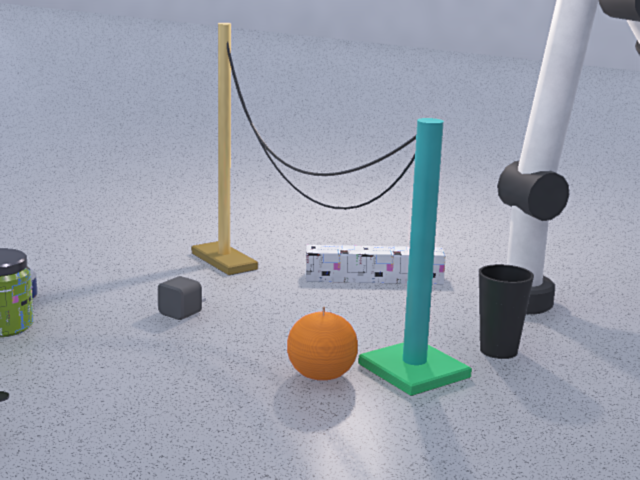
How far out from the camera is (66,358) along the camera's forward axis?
117.1 centimetres

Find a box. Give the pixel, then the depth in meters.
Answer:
[364,264], 1.436 meters

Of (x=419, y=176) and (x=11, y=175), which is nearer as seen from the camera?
(x=419, y=176)

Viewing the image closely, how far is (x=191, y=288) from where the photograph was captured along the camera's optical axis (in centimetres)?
128.8

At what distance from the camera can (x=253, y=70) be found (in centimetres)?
339.8

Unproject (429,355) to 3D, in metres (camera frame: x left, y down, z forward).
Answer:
(-0.129, 0.136, 1.174)

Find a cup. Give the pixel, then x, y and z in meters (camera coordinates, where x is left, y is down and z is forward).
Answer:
(502, 308), at (-0.217, 0.081, 1.180)

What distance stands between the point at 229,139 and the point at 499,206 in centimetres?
62.7

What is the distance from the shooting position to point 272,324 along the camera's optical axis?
128.7 cm

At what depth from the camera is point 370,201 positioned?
3.876ft

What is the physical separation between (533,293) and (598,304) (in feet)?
0.392

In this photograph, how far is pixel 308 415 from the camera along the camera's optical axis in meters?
1.055

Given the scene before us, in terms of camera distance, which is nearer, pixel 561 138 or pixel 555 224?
pixel 561 138

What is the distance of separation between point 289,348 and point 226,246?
408mm

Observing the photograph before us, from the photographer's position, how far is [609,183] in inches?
80.77

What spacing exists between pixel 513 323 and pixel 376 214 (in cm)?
62.5

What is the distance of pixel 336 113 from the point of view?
2.695 meters

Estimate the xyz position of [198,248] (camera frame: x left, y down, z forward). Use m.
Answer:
(0.186, 0.013, 1.524)

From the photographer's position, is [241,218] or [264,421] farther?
[241,218]
